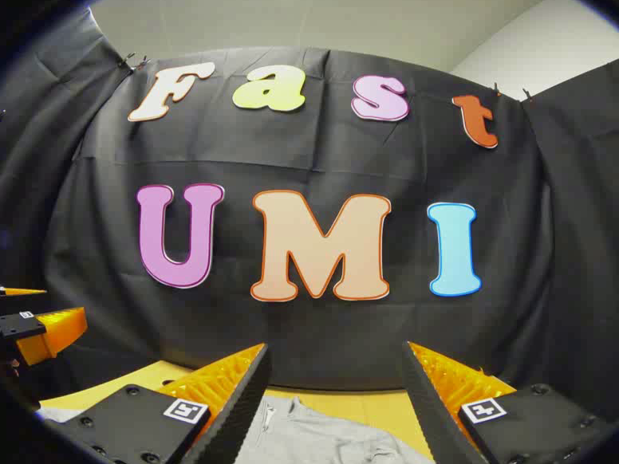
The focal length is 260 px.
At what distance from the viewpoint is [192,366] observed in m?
0.638

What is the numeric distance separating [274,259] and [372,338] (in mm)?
360

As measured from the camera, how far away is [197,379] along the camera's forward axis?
92 mm

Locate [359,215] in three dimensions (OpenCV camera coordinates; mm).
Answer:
(137, -52, 699)

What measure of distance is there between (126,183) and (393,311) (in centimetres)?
88.1

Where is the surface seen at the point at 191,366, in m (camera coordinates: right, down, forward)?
(-0.387, 0.467, 0.637)

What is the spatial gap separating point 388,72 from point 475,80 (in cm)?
147.8

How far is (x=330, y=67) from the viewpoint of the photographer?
2.732 feet

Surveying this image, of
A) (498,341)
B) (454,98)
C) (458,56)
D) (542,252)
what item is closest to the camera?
(498,341)

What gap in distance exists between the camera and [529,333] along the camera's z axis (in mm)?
579

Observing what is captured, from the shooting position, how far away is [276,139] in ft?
2.417

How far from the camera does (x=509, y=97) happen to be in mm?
901

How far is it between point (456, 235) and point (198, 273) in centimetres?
76.8

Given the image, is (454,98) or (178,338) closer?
(178,338)

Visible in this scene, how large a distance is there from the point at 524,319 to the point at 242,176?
1066 mm

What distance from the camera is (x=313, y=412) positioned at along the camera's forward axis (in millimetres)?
480

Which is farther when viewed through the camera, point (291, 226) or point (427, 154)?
point (427, 154)

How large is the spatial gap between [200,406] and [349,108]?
0.942 m

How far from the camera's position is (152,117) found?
643mm

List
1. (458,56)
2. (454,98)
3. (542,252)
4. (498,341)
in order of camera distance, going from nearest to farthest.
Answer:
(498,341), (542,252), (454,98), (458,56)

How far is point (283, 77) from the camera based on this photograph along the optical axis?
770mm

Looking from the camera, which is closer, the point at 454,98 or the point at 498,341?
the point at 498,341

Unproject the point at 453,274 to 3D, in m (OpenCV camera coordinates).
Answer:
(0.419, 0.142, 0.656)
